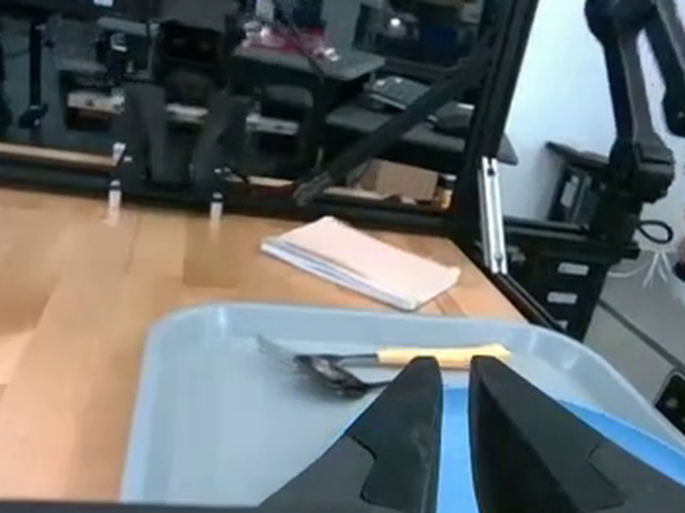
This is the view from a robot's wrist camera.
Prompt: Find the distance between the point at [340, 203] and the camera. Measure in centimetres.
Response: 83.8

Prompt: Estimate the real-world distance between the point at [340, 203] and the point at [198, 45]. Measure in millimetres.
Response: 348

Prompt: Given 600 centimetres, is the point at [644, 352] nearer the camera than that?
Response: Yep.

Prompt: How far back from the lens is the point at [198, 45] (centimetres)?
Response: 52.6

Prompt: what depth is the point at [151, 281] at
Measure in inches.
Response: 22.8

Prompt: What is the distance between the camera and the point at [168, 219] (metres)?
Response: 0.736

